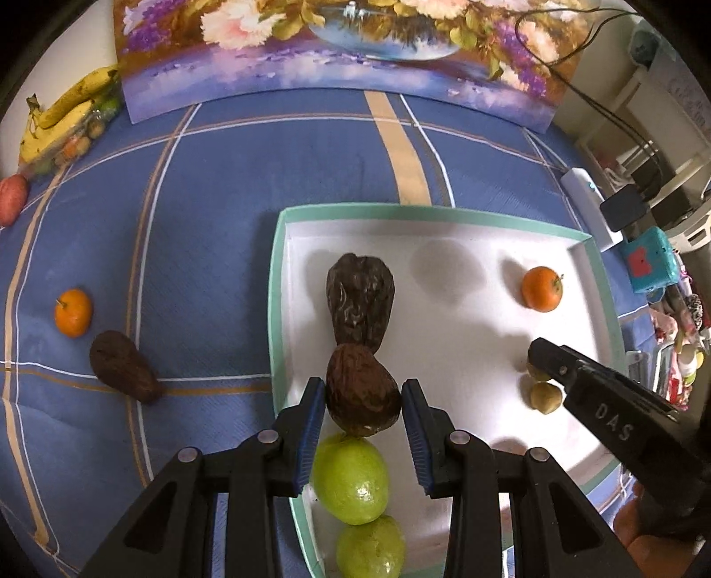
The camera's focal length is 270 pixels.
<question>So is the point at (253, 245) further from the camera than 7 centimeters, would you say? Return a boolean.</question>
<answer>True</answer>
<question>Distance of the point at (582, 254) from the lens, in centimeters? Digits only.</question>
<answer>20.9</answer>
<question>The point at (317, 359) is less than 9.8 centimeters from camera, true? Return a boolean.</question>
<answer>False</answer>
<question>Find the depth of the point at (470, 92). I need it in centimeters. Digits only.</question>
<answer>24.2</answer>
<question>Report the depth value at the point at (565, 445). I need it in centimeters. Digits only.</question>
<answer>16.1</answer>
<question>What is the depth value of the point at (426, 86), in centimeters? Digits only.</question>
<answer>23.7</answer>
